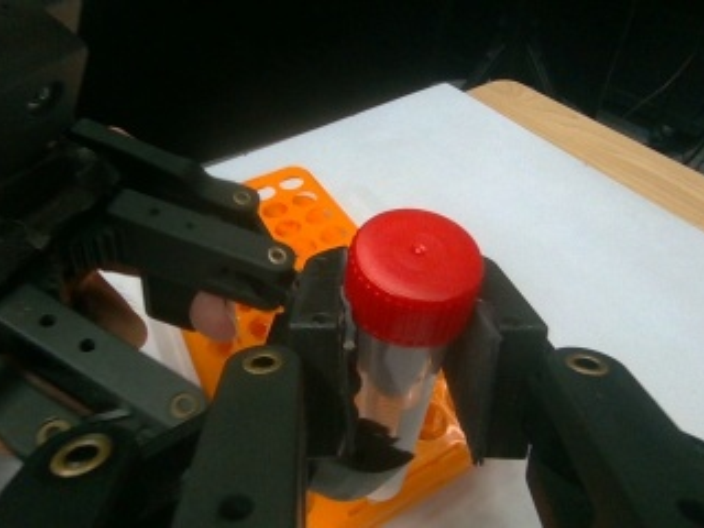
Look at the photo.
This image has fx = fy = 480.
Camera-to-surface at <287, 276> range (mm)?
Roughly 138mm.
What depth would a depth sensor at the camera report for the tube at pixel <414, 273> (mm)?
62mm from the camera.
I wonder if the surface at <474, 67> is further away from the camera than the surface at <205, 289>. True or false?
true
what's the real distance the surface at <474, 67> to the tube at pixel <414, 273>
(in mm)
That's roughly 1609mm.
